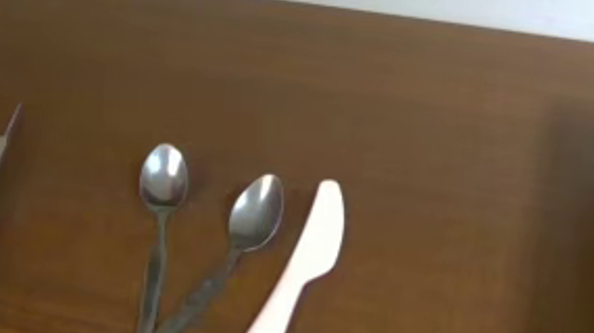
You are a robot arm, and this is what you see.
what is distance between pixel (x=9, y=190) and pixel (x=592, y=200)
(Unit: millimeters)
343 mm.
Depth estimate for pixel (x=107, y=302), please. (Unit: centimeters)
32 cm.
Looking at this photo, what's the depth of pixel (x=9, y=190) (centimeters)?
39 cm.
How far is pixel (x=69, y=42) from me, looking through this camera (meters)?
0.54 m.
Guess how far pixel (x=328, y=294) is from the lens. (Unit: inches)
13 in.
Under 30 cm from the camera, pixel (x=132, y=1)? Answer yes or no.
No.
